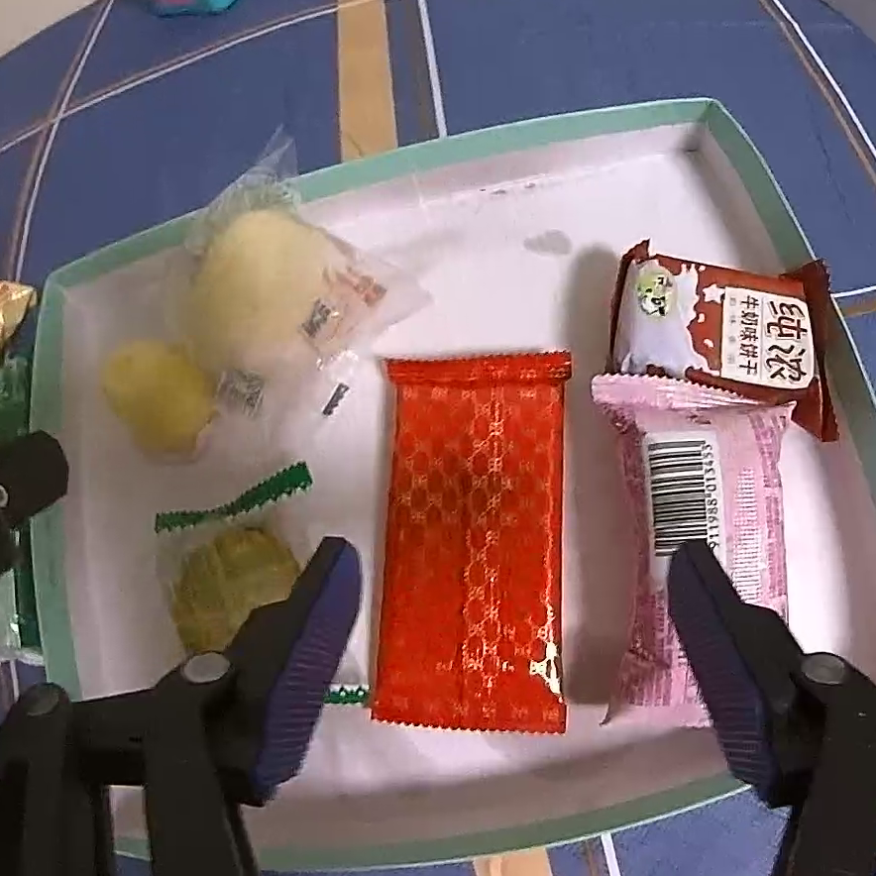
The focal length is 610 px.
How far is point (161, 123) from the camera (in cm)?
26.3
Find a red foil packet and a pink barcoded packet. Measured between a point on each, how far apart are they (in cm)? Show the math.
Red foil packet: at (473, 572), depth: about 17.7 cm
Pink barcoded packet: at (698, 451), depth: about 16.0 cm
Gap in the image plane: about 7.3 cm
Depth gap = 17.7 - 16.0 = 1.7 cm
Straight-line distance = sqrt(gap in the image plane^2 + depth gap^2) = sqrt(7.3^2 + 1.7^2) = 7.5 cm
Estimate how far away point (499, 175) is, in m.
0.229
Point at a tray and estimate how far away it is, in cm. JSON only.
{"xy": [510, 223], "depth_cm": 22.8}
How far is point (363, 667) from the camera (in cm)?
17.7
